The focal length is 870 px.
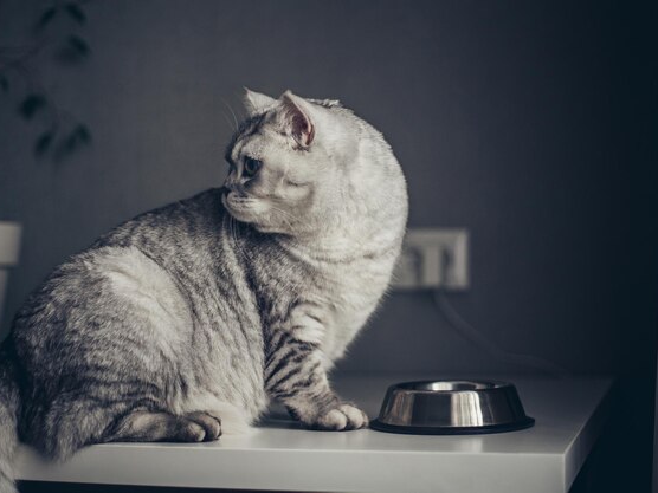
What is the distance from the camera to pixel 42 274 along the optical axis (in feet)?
5.90

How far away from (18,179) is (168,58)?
41 centimetres

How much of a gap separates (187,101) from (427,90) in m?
0.49

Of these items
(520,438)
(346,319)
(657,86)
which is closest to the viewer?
(520,438)

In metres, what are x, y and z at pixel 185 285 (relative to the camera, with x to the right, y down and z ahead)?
(-0.20, 0.05, 1.19)

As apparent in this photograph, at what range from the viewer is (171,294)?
1164 millimetres

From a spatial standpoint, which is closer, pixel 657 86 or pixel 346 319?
pixel 346 319

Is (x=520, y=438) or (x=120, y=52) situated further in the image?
(x=120, y=52)

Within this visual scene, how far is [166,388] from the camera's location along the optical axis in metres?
1.10

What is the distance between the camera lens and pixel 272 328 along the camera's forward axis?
3.77ft

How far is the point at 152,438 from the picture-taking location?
1039 millimetres

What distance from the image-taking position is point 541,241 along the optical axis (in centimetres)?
164

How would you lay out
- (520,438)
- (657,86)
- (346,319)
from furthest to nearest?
1. (657,86)
2. (346,319)
3. (520,438)

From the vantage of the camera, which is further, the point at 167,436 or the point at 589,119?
the point at 589,119

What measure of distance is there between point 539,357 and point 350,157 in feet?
2.19

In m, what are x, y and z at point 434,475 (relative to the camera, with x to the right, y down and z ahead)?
(0.11, 0.25, 0.94)

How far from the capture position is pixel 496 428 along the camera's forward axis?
3.44 feet

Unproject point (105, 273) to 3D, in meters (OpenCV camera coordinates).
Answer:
(-0.29, 0.04, 1.13)

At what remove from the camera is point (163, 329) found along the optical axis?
1.11 meters

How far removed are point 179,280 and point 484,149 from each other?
727mm

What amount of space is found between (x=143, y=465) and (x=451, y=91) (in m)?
0.98

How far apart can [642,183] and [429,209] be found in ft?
1.28

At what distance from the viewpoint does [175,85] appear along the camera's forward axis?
69.9 inches
